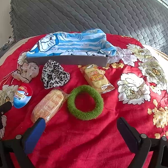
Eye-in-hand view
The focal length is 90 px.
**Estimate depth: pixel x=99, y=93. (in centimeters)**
17.4 cm

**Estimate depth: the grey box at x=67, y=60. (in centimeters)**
26.9 cm

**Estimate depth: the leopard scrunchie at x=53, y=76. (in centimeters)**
20.2 cm

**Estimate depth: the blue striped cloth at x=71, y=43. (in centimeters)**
37.9 cm

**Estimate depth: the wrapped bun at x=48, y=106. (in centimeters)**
15.5 cm

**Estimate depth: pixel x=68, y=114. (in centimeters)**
16.7 cm

